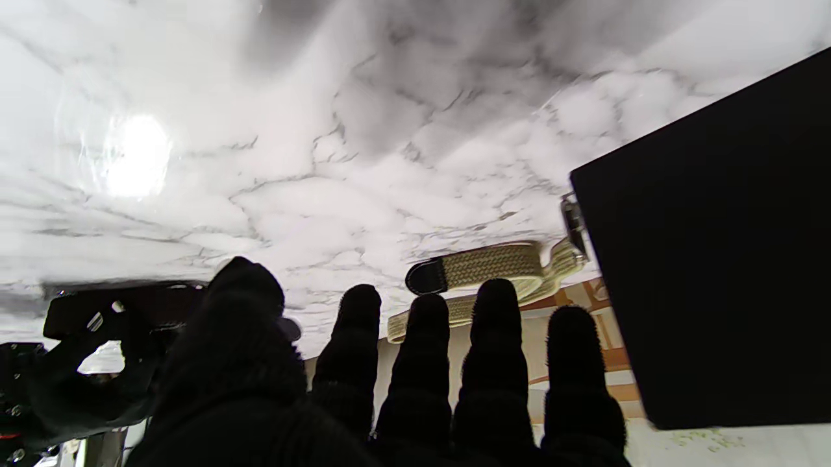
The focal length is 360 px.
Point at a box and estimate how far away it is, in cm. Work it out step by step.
Pixel: (713, 246)
Edge pixels: (700, 109), (700, 428)
Span in pixels = 428 - 109 = 319 px
Physical span ≈ 15.1 cm
Distance = focal length · physical span / span in pixels = 360 · 15.1 / 319 = 17.0 cm
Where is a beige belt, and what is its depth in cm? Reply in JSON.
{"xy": [487, 266], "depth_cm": 31.7}
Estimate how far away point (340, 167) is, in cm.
18.9
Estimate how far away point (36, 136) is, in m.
0.14
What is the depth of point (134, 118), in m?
0.14
